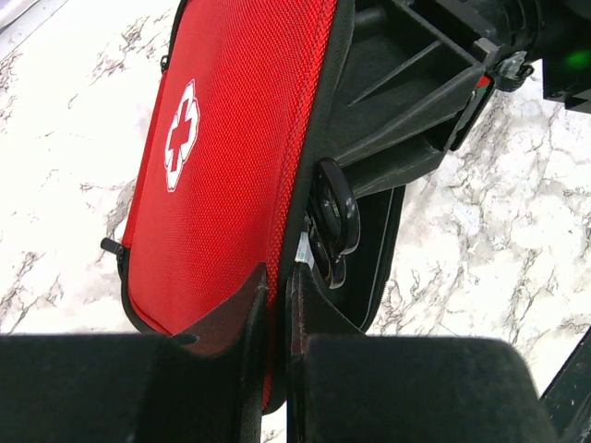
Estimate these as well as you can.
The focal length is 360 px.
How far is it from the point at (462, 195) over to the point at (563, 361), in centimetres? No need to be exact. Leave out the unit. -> 23
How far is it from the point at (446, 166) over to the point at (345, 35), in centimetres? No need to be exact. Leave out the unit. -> 33
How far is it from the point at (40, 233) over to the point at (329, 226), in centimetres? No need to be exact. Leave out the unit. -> 37
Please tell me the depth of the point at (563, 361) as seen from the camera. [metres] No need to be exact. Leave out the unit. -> 0.43
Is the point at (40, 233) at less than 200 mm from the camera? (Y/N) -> N
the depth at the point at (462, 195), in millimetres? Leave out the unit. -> 428
